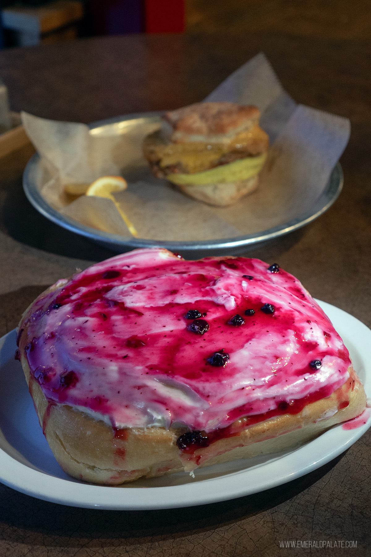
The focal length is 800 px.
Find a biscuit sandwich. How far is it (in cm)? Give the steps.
Position in the image: (210, 150)
Edges: (143, 148), (265, 153)
Apparent span = √((265 − 143)² + (153 − 148)²) = 122 px
Actual span ≈ 10.2 cm
Distance from the camera = focal length × actual span ÷ apparent span = 800 × 10.2 ÷ 122 = 66.9 cm
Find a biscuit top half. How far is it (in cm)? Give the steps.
Position in the image: (211, 120)
Edges: (169, 125), (260, 114)
Apparent span = √((260 − 169)² + (125 − 114)²) = 92 px
Actual span ≈ 7.6 cm
Distance from the camera = focal length × actual span ÷ apparent span = 800 × 7.6 ÷ 92 = 66.1 cm
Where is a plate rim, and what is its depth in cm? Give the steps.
Position in the image: (176, 247)
Edges: (29, 200), (322, 213)
Apparent span = √((322 − 29)² + (213 − 200)²) = 293 px
Actual span ≈ 20.8 cm
Distance from the camera = focal length × actual span ÷ apparent span = 800 × 20.8 ÷ 293 = 56.8 cm
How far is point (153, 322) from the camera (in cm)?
42.7
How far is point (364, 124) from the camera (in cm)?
79.1
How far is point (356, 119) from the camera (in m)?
0.801
